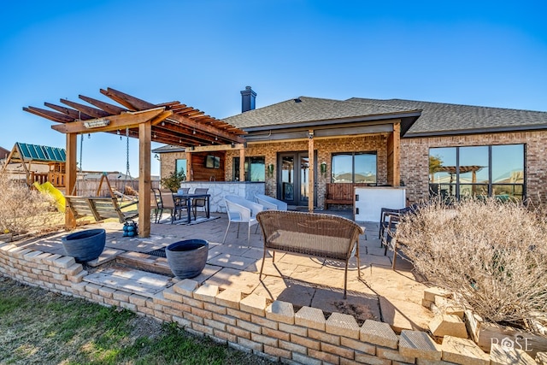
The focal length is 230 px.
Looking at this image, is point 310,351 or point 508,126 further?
point 508,126

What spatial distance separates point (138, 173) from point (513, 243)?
17.7 feet

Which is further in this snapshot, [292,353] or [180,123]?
[180,123]

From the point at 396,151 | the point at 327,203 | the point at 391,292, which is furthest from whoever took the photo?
the point at 327,203

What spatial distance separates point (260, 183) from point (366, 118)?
14.0 ft

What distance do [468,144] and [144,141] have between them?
31.6ft

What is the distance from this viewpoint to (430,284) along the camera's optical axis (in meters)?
2.42

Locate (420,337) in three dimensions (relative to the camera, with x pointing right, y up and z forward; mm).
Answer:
(991, -1040, 1523)

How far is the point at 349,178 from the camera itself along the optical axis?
897 cm

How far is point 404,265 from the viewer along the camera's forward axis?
3031mm

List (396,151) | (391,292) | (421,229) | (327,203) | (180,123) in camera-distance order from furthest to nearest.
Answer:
(327,203) → (396,151) → (180,123) → (421,229) → (391,292)

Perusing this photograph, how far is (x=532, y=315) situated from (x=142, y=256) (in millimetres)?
4027

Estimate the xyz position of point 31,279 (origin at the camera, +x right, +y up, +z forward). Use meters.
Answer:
(-3.47, -1.40, 3.25)

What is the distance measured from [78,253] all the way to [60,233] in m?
2.56

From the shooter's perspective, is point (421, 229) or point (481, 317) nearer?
point (481, 317)

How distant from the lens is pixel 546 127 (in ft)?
21.8

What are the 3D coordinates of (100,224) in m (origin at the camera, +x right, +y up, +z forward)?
(-4.41, -1.07, 5.78)

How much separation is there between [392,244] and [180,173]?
35.7 ft

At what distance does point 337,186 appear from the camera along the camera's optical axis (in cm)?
897

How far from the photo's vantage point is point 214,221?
6020 mm

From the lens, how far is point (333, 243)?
229cm

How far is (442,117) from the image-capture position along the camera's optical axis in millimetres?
8984

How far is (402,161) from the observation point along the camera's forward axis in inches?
327
